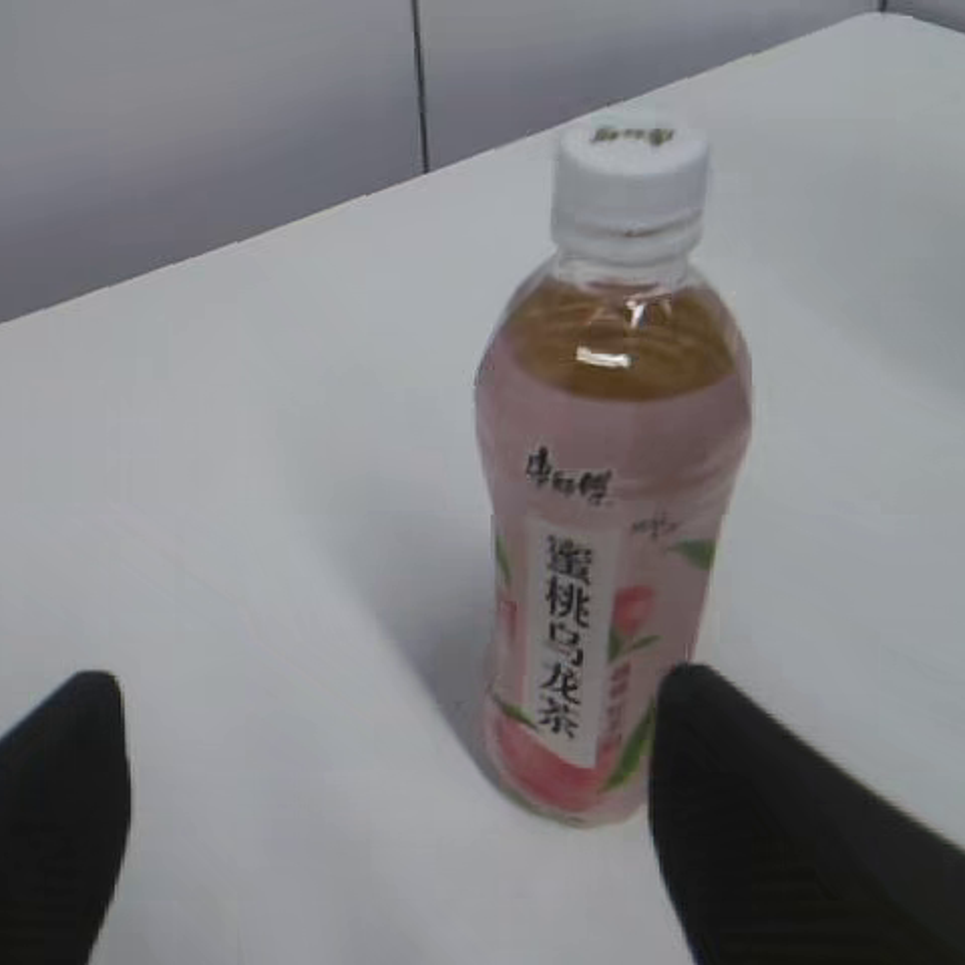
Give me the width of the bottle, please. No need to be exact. Roughly 57 millimetres.
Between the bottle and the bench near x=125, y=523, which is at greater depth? The bench.
